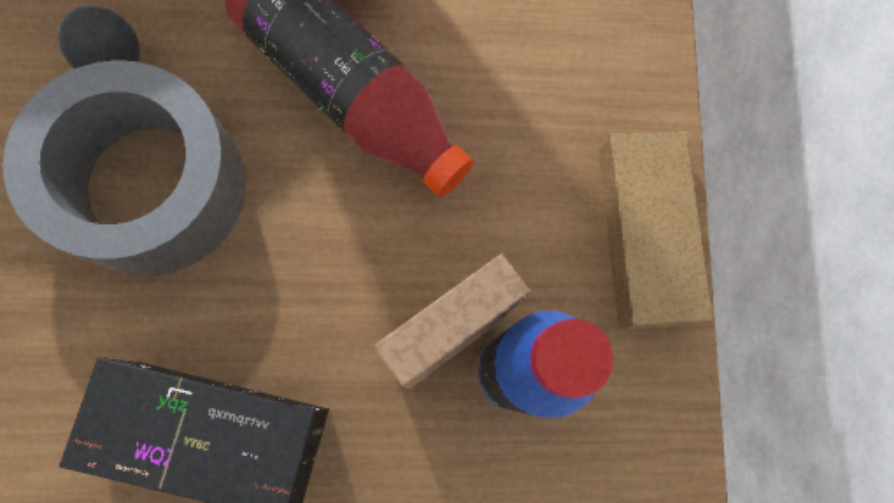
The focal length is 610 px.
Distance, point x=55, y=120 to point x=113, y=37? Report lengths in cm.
~6.2 centimeters.
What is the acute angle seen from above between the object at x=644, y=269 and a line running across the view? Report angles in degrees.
~86°.
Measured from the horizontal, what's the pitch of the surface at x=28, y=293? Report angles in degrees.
~0°.
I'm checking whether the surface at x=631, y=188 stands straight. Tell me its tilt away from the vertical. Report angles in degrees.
~90°.
